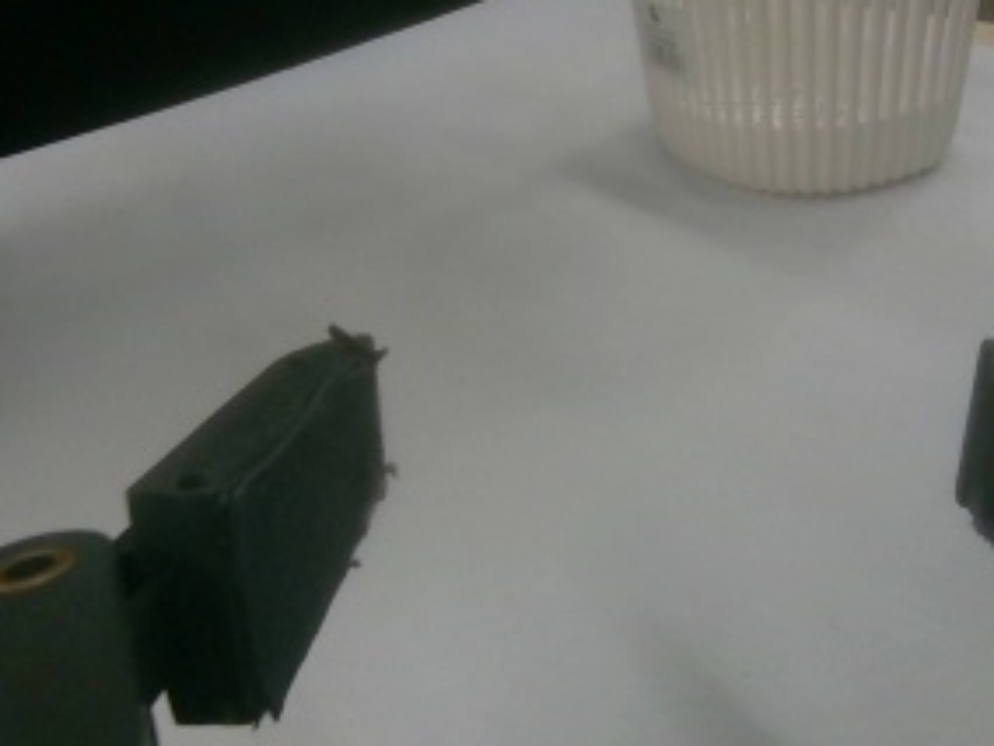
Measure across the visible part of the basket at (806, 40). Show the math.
Physical size ~ 12.6 cm
Edges: (642, 50), (967, 50)
Apparent size = 967 - 642 = 325 px
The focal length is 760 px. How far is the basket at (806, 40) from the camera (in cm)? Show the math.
Distance = focal length * physical size / apparent size = 760 * 12.6 / 325 = 29.5 cm
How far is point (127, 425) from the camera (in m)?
0.256
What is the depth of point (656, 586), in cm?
18.1
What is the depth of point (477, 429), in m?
0.232
